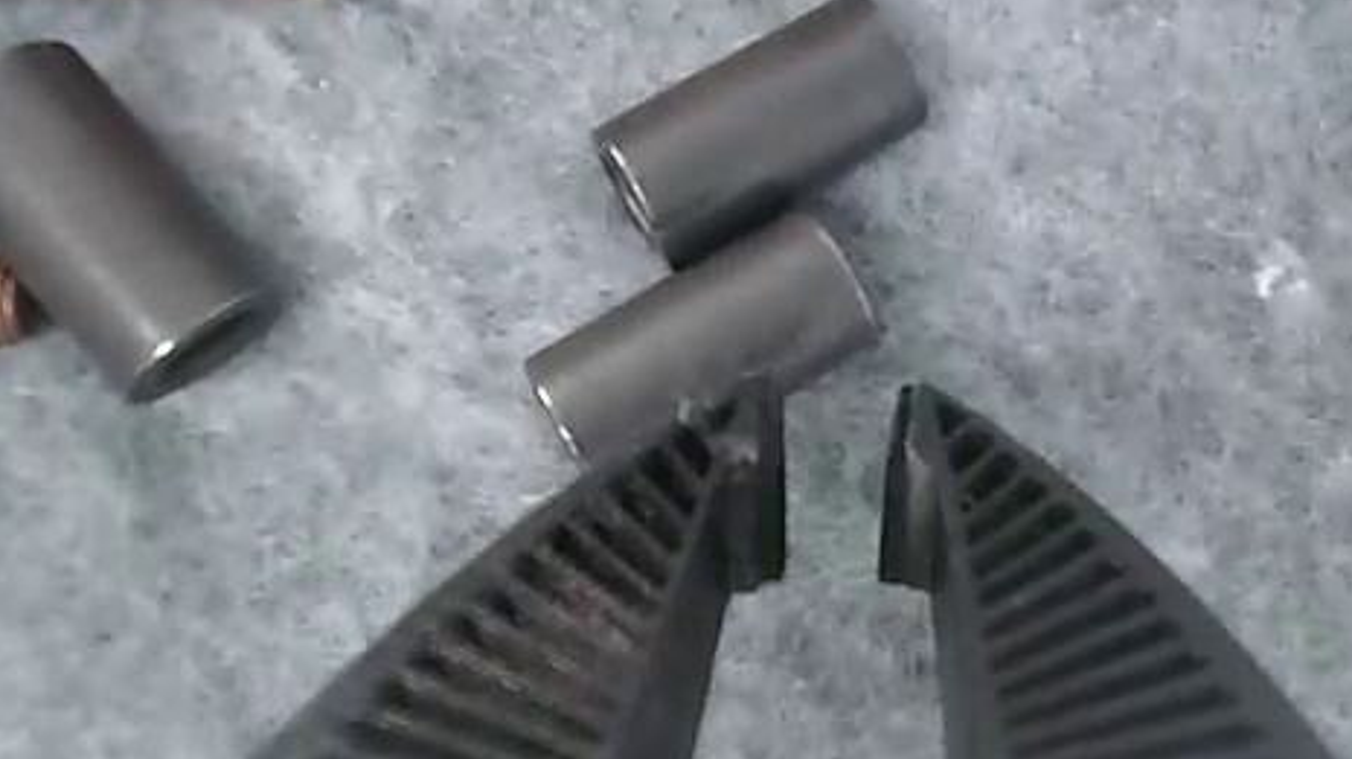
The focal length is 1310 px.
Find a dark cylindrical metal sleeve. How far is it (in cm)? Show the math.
Location: (705, 335)
Edge pixels: (553, 424), (851, 271)
Apparent size = √((851 - 553)² + (424 - 271)²) = 335 px
Physical size ≈ 3.5 cm
Distance from the camera = focal length · physical size / apparent size = 1310 · 3.5 / 335 = 13.7 cm
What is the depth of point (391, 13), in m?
0.15
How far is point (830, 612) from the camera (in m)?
0.15
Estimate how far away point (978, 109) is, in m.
0.17
